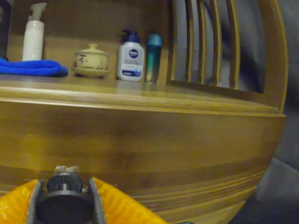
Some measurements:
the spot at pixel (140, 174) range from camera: 0.153 m
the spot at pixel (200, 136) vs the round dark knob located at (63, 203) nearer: The round dark knob located at (63, 203)
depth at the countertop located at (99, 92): 0.139 m
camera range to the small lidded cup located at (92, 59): 0.385 m
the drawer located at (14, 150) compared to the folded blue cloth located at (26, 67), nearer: The drawer
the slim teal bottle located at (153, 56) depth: 0.501 m
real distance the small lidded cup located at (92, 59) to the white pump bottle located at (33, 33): 0.149 m
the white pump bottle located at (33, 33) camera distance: 0.344 m
